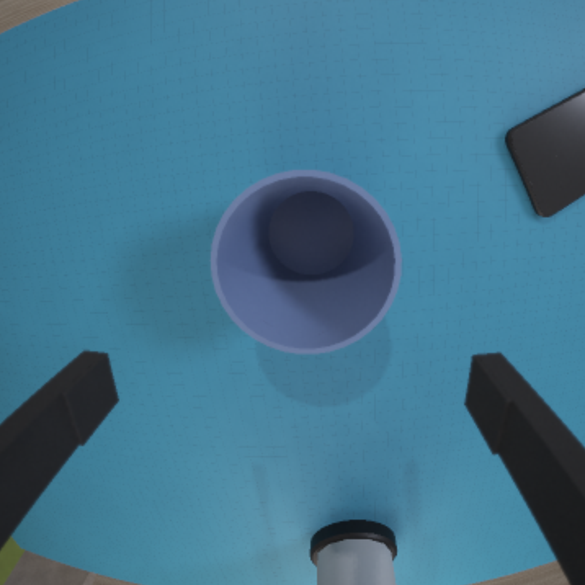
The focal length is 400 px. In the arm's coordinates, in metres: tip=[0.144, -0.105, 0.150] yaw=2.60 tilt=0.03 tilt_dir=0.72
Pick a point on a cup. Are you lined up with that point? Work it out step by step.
Cup: pixel (306, 262)
Where the gripper would land: (309, 244)
Offset right in the image: about -0.002 m
Offset up in the image: about -0.013 m
Image right, in the arm's axes = (cos(yaw), sin(yaw)) = (cos(2.60), sin(2.60)) = (-0.857, 0.516)
Image up, in the arm's axes = (-sin(yaw), cos(yaw)) = (-0.516, -0.857)
Move = offset right * image right + offset up * image up = -0.002 * (-0.857, 0.516) + (-0.013) * (-0.516, -0.857) = (0.008, 0.010) m
New position = tip + move = (0.144, -0.105) + (0.008, 0.010) = (0.152, -0.095) m
Distance to move = sqrt(0.008^2 + 0.010^2) = 0.013 m
Lined up (within 0.02 m)? 0.013 < 0.02, so yes
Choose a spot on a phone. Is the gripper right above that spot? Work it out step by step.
Phone: pixel (582, 141)
Where the gripper would land: (309, 244)
Offset right in the image: about 0.195 m
Offset up in the image: about 0.076 m
Image right, in the arm's axes = (cos(yaw), sin(yaw)) = (cos(2.60), sin(2.60)) = (-0.857, 0.516)
Image up, in the arm's axes = (-sin(yaw), cos(yaw)) = (-0.516, -0.857)
Move = offset right * image right + offset up * image up = 0.195 * (-0.857, 0.516) + 0.076 * (-0.516, -0.857) = (-0.206, 0.035) m
New position = tip + move = (0.144, -0.105) + (-0.206, 0.035) = (-0.062, -0.070) m
Distance to move = sqrt((-0.206)^2 + 0.035^2) = 0.209 m
Lined up (within 0.02 m)? 0.209 >= 0.02, so no
